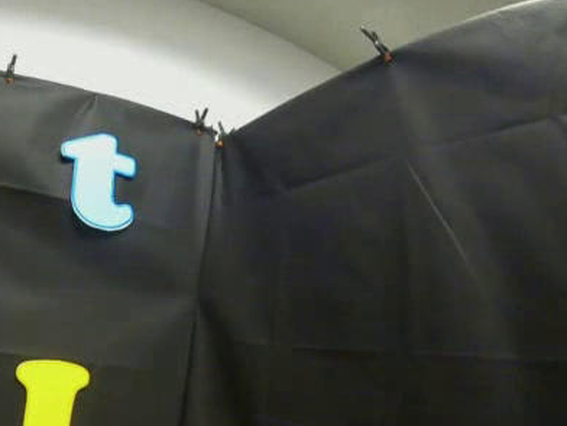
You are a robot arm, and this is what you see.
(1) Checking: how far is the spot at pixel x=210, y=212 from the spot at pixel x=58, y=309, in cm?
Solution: 24.3
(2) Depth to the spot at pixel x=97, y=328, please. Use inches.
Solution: 16.2
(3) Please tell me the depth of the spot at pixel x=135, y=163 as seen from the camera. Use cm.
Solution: 51.4
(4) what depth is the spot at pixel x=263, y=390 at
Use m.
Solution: 0.401
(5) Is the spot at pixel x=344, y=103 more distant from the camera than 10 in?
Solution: Yes.
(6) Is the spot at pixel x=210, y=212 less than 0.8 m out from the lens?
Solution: Yes.
